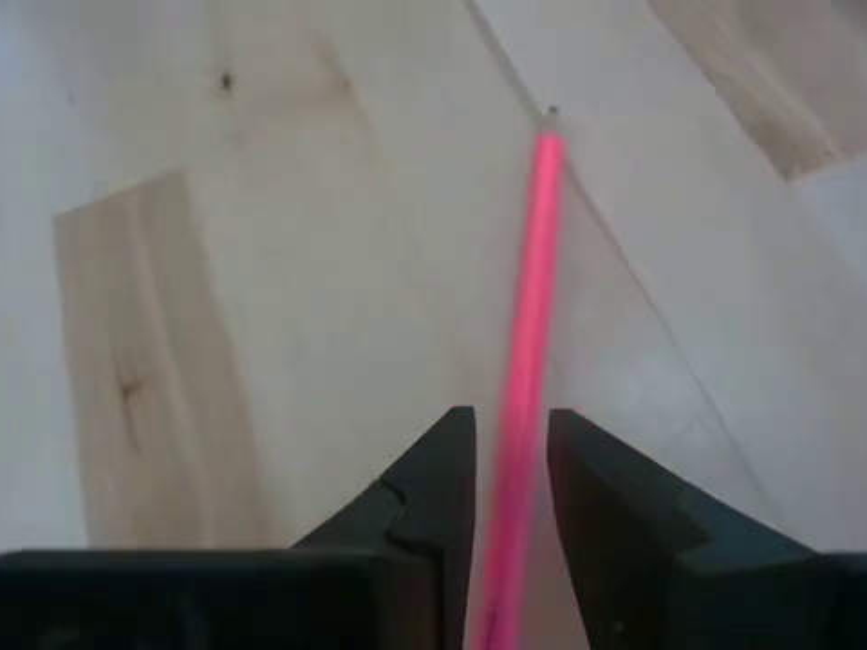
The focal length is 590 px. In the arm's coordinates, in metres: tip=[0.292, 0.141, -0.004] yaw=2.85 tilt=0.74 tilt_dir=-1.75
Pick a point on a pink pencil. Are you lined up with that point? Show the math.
Pink pencil: pixel (526, 325)
Where the gripper would land if lowered straight down: (515, 443)
Gap right in the image ≈ 0.003 m
Gap up in the image ≈ 0.026 m
Image right, in the arm's axes = (cos(yaw), sin(yaw)) = (cos(2.85), sin(2.85)) = (-0.958, 0.287)
Image up, in the arm's axes = (-sin(yaw), cos(yaw)) = (-0.287, -0.958)
Move = gap right × image right + gap up × image up = 0.003 × (-0.958, 0.287) + 0.026 × (-0.287, -0.958) = (-0.010, -0.024) m
Goal = tip + move = (0.292, 0.141) + (-0.010, -0.024) = (0.282, 0.117) m
Distance to move = √((-0.010)² + (-0.024)²) = 0.026 m
Lined up (within 0.02 m)? 0.026 ≥ 0.02, so no
